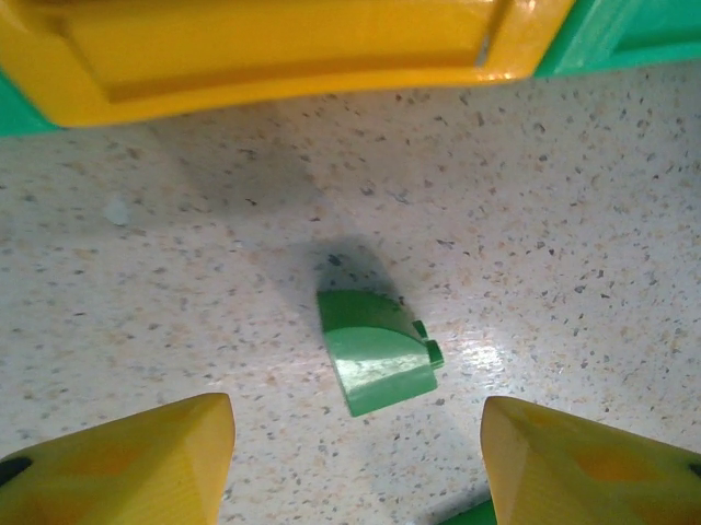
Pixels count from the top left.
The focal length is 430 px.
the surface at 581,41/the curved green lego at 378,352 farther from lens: curved green lego at 378,352
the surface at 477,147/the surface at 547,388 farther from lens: surface at 547,388
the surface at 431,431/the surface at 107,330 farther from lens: surface at 431,431
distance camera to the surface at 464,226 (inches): 6.0
